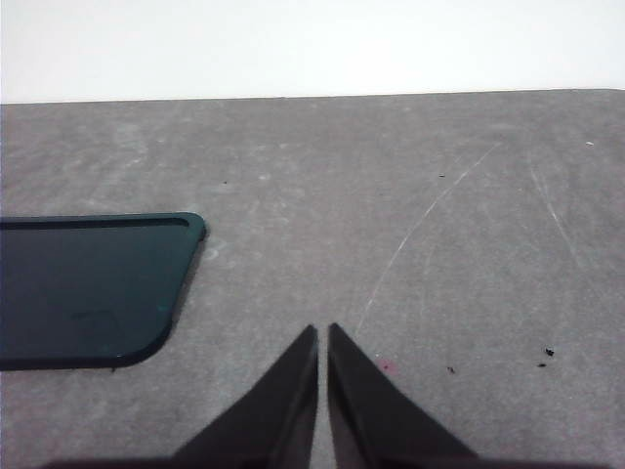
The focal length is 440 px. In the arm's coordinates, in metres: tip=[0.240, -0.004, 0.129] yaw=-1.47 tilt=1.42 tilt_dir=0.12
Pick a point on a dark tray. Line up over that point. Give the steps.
Dark tray: pixel (88, 289)
Going straight down, the gripper lands: below the picture
Offset right in the picture: about -0.171 m
Offset up in the picture: about 0.158 m
Picture right, in the arm's axes = (cos(yaw), sin(yaw)) = (cos(-1.47), sin(-1.47)) = (0.101, -0.995)
Picture up, in the arm's axes = (-sin(yaw), cos(yaw)) = (0.995, 0.101)
Move = offset right * picture right + offset up * picture up = -0.171 * (0.101, -0.995) + 0.158 * (0.995, 0.101) = (0.140, 0.186) m
Goal = tip + move = (0.240, -0.004) + (0.140, 0.186) = (0.380, 0.182) m
Length of the move = sqrt(0.140^2 + 0.186^2) = 0.233 m
Lined up already (within 0.02 m)? 0.233 >= 0.02, so no
